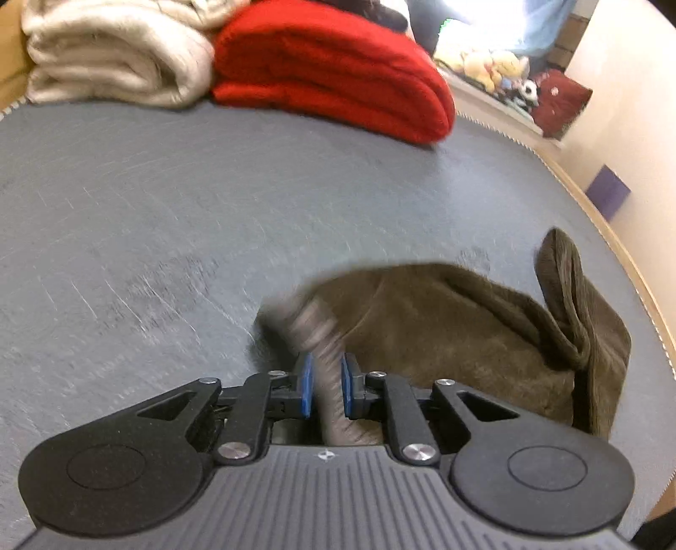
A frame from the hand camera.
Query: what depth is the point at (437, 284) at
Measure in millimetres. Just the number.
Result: 391
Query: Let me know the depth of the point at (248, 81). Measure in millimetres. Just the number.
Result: 561
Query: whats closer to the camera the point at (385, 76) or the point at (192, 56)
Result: point at (192, 56)
